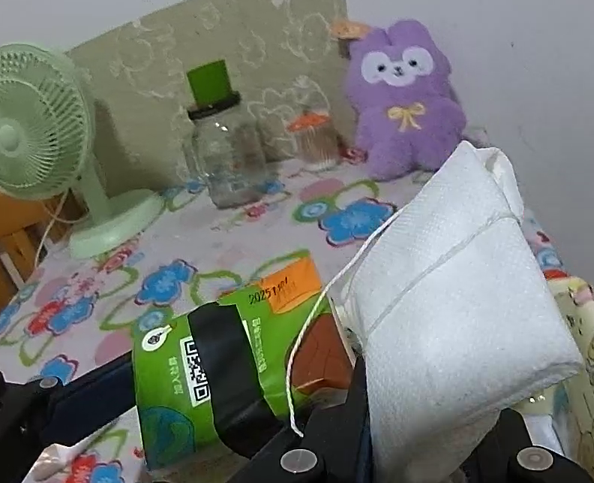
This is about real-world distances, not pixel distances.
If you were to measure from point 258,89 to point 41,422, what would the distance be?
2.034 feet

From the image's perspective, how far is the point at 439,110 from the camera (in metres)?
0.524

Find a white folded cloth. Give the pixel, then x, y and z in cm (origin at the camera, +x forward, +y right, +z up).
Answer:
(462, 327), at (7.8, 2.9, -1.5)

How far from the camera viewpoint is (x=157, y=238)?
611 mm

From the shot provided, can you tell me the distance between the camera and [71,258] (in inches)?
25.77

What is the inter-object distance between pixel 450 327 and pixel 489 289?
10 millimetres

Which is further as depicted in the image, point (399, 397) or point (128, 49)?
point (128, 49)

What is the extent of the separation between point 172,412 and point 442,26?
0.623 metres

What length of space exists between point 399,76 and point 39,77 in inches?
17.61

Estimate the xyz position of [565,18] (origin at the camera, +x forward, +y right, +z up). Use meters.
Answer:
(0.538, 0.373, 0.338)

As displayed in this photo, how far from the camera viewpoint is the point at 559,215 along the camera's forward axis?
0.705 m

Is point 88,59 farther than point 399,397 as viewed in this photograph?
Yes

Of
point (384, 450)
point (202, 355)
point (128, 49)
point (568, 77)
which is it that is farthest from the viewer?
point (128, 49)

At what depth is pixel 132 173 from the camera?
773mm

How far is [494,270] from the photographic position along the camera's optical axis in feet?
0.264

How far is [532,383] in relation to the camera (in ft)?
0.204

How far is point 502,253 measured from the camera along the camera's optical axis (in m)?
0.082

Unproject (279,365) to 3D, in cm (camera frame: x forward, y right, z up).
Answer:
(12.7, -0.6, -3.4)
